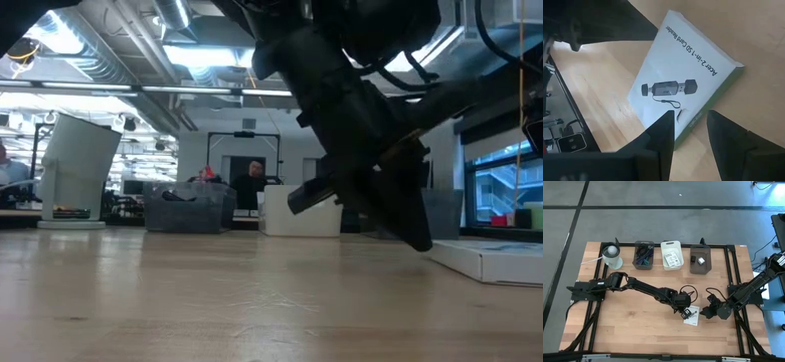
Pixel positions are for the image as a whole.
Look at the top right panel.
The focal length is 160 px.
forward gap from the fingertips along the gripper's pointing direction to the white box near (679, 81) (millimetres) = 42
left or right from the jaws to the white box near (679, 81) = left
